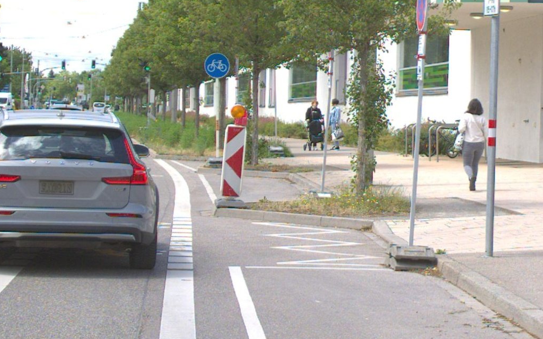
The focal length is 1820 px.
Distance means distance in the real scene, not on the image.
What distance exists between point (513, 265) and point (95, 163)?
13.7 feet

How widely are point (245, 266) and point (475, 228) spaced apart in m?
5.53

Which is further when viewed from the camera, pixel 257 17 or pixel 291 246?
pixel 257 17

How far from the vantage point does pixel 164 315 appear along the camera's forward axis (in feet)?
45.5

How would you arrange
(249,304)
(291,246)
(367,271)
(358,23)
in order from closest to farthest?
(249,304) → (367,271) → (291,246) → (358,23)

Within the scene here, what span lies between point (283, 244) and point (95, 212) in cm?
550

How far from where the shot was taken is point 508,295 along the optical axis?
48.1 feet

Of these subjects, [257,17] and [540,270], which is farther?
[257,17]

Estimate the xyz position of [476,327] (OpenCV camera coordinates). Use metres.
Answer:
(1.51, 1.16, 13.42)

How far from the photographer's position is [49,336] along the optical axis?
40.8 feet

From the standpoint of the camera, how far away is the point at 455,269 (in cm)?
1737

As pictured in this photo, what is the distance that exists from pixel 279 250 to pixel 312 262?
1.63 metres

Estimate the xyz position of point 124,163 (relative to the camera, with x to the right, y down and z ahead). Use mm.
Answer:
(-1424, -58, 17622)

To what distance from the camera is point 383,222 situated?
78.3 feet

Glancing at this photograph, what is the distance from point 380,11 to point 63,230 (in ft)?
35.6

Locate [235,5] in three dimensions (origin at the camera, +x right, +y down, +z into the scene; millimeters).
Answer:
(-824, -3700, 41240)

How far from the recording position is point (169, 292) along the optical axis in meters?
15.6

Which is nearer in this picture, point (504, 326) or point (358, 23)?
point (504, 326)

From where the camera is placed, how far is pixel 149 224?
1585 centimetres

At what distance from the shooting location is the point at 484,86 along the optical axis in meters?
51.9

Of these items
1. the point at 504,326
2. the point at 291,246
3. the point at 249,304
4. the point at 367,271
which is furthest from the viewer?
the point at 291,246

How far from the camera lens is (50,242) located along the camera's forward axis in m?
15.7

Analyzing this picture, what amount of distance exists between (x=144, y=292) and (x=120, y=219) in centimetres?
70
